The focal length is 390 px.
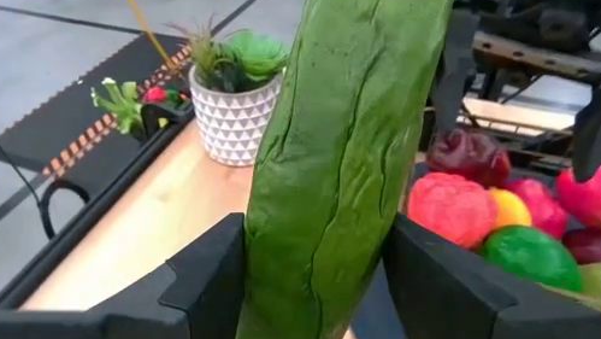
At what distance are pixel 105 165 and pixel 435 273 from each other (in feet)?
6.263

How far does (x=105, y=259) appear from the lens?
0.450 m

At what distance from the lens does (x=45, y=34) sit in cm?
283.7

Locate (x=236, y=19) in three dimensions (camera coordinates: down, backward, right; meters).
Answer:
(-1.188, -3.059, -0.511)

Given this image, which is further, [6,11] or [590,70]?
[6,11]

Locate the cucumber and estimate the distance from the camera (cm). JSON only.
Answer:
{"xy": [351, 150], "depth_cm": 8.8}

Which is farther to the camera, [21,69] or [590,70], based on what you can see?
[21,69]

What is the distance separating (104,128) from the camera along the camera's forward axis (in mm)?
1951

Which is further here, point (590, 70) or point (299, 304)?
point (590, 70)

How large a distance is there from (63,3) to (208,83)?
12.049 ft

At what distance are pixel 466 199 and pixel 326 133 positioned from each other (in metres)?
0.303

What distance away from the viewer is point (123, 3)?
10.827 feet

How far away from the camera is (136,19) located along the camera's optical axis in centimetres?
304.5

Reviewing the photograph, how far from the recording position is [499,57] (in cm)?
27.1

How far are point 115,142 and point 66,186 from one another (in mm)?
470

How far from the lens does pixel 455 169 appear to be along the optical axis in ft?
1.373

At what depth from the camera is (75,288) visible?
1.382ft

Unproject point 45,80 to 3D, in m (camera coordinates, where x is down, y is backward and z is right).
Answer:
(-0.566, -2.355, -1.623)
